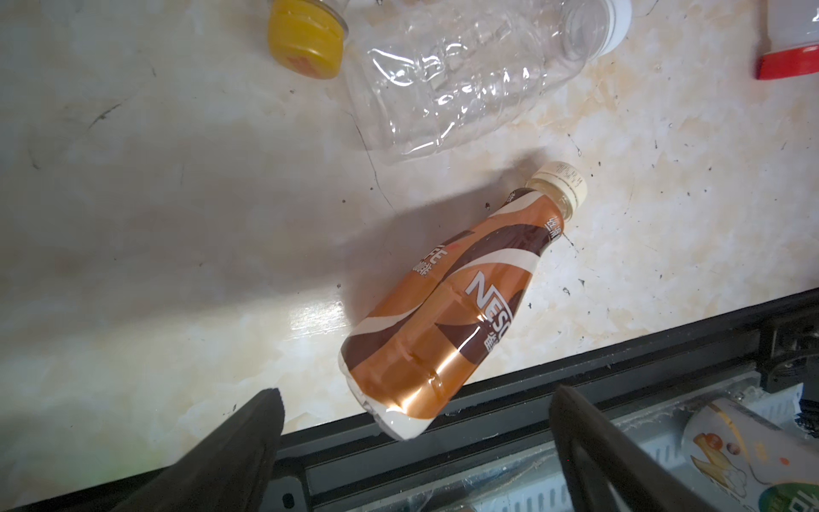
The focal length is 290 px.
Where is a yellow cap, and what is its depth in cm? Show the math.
Pixel: (305, 33)
Edge pixels: (268, 33), (342, 42)
Size in pixels = sqrt((342 - 268)^2 + (42 - 33)^2) = 75 px
Real size ≈ 3.0 cm
Distance = focal length * real size / size in pixels = 290 * 3.0 / 75 = 11.6 cm
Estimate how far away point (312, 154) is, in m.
0.160
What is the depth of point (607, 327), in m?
0.228
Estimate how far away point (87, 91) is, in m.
0.134
